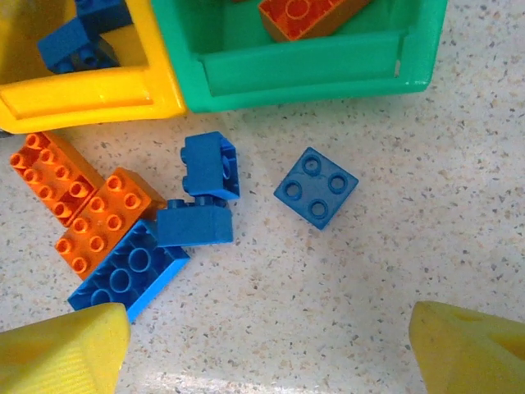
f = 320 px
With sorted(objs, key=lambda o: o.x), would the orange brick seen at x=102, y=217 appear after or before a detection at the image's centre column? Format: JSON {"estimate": "before"}
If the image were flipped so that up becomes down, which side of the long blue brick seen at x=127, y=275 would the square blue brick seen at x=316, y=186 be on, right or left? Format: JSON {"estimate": "right"}
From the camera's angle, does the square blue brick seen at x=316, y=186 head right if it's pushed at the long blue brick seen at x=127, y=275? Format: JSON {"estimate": "no"}
